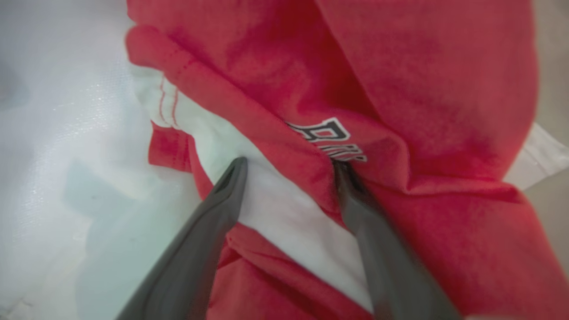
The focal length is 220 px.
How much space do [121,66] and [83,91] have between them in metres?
0.021

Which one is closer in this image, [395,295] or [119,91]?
[395,295]

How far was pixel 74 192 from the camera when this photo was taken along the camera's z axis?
0.354 ft

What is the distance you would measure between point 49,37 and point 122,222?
93mm

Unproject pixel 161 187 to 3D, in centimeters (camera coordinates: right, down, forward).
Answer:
(-7.0, 1.9, 12.1)

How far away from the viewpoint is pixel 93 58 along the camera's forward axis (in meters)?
0.095

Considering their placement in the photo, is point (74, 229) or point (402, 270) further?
point (74, 229)

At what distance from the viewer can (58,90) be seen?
91 millimetres

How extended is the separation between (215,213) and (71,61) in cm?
9.5

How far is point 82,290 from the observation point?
4.37 inches

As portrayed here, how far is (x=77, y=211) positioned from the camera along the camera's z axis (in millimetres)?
110

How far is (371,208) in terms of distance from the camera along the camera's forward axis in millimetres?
75

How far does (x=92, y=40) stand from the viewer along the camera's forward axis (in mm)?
92

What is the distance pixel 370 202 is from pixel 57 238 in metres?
0.157

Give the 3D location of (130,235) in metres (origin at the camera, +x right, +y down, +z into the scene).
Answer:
(-0.086, 0.046, 0.117)

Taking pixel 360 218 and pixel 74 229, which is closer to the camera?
pixel 360 218

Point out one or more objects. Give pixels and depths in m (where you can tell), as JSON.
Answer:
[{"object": "white liner", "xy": [67, 134], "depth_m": 0.101}, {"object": "red clothing", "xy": [422, 89]}, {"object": "logo lettering", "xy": [326, 138]}]

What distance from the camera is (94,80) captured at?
0.099 metres
